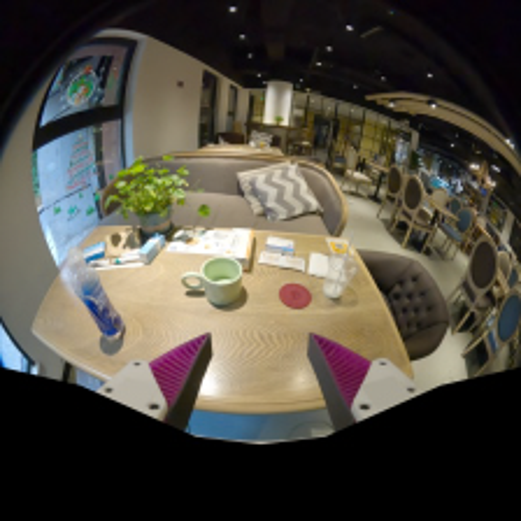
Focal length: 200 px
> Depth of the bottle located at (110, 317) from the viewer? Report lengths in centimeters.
It's roughly 33.9 centimeters from the lens.
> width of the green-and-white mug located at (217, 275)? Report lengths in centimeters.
My estimate is 10.8 centimeters.
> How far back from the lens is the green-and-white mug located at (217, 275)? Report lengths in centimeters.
It's 54.2 centimeters away.
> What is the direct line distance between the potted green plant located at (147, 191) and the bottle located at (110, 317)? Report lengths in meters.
approx 0.412 meters
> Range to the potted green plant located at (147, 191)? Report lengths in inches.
22.0 inches.
